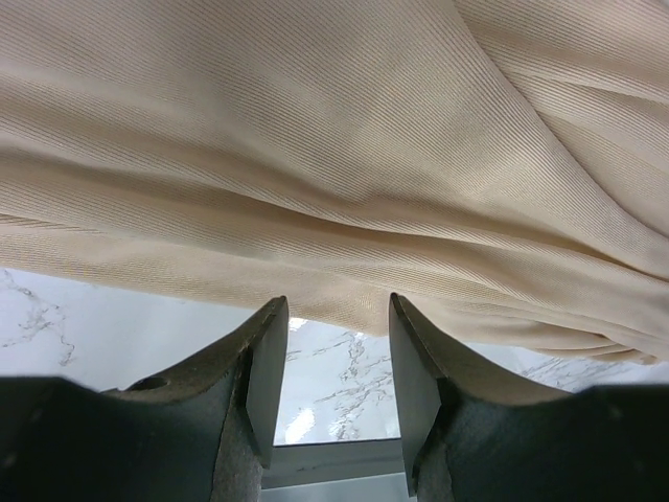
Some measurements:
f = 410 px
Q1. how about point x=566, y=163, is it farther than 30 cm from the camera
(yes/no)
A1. no

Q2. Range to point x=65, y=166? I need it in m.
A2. 0.131 m, roughly.

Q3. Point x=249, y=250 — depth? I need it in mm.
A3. Maybe 162 mm.

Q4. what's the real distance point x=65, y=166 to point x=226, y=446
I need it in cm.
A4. 11.1 cm or so.

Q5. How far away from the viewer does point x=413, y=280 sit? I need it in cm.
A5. It's 20.1 cm away.

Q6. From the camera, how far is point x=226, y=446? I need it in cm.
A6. Maybe 7.1 cm.

